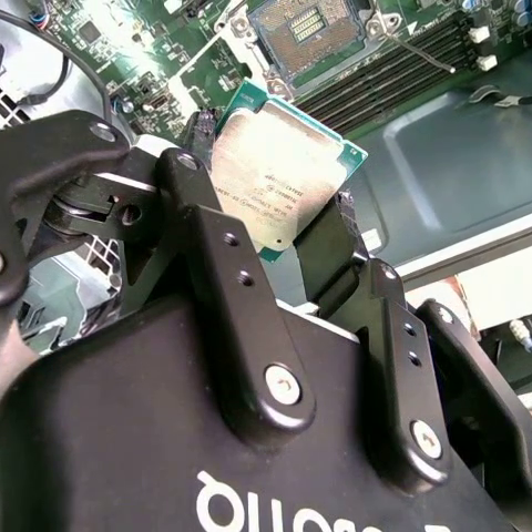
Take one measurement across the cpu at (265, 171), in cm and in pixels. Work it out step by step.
Physical size ~ 4.3 cm
Opposite edges: (216, 140), (321, 208)
Apparent size = sqrt((321 - 216)**2 + (208 - 140)**2) = 125 px
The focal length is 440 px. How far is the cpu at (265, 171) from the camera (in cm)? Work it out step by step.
Depth = focal length * physical size / apparent size = 440 * 4.3 / 125 = 15.1 cm
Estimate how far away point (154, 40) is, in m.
0.29
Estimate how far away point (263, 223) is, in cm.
15.6
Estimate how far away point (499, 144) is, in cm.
25.3
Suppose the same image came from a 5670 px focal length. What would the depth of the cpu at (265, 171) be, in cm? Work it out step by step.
Depth = focal length * physical size / apparent size = 5670 * 4.3 / 125 = 195.0 cm
